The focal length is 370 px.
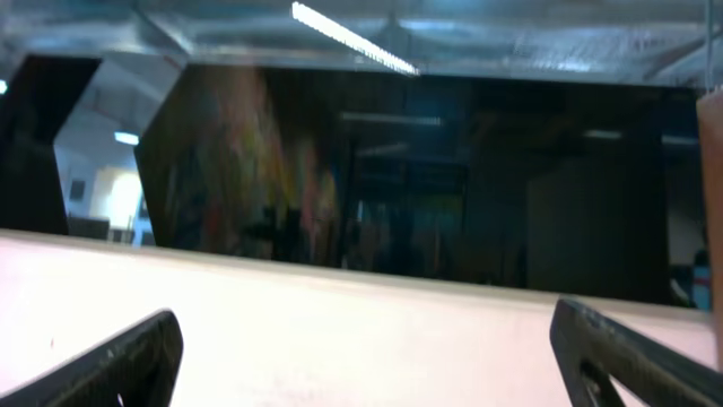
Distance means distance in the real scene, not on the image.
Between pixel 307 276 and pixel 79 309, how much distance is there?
0.480m

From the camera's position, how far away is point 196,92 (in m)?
0.822

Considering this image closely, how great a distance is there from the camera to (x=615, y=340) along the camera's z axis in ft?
0.238

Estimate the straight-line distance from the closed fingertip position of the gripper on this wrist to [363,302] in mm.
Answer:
621

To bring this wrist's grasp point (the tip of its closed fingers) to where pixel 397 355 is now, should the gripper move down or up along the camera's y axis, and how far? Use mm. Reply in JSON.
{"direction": "down", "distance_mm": 248}

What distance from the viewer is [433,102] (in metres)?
0.771

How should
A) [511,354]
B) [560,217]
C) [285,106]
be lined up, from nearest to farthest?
[511,354]
[560,217]
[285,106]

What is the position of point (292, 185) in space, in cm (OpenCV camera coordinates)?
(-14.0, -3.4, 77.8)

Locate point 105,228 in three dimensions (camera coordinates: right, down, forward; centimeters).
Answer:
(-55.5, 5.9, 79.9)

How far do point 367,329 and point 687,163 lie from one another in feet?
2.292

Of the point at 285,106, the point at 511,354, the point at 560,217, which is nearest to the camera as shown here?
the point at 511,354

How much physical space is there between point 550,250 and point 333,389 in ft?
1.619

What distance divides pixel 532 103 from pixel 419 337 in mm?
522

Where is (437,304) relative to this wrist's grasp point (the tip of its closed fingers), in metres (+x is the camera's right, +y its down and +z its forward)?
(0.149, 0.157, 0.588)

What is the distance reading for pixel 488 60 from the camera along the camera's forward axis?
773 mm

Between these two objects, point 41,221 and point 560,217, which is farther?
point 41,221

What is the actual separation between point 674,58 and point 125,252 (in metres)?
1.194

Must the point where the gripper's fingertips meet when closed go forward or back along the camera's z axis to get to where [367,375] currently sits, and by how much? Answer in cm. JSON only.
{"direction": "forward", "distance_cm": 57.8}

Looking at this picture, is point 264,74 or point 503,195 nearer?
point 503,195

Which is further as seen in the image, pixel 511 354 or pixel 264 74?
pixel 264 74

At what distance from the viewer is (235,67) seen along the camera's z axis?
0.822 meters

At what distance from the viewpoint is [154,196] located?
0.800 m

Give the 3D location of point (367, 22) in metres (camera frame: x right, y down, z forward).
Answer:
(0.021, -0.394, 0.800)

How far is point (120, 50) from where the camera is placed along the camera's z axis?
85.1 cm

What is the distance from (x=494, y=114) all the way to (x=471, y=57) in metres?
0.136

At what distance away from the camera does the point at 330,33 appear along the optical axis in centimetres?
80.7

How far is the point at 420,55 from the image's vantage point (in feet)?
2.587
